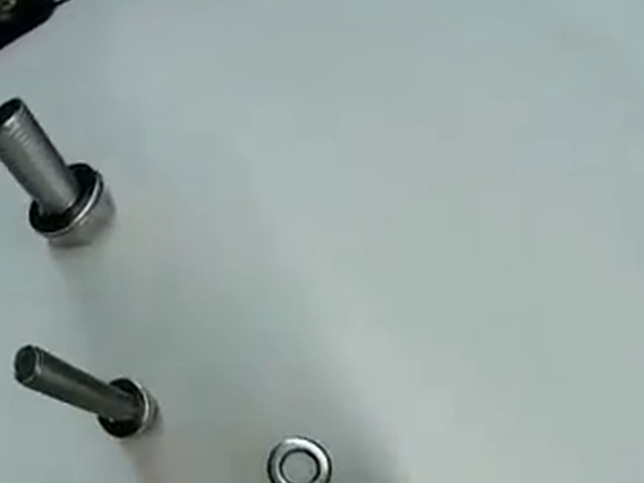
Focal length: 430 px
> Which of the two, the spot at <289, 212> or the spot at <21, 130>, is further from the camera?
spot at <289, 212>
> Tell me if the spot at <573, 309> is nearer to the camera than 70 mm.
no
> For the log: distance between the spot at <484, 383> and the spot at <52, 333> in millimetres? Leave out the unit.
162
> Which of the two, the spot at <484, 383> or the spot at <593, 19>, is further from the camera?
spot at <593, 19>
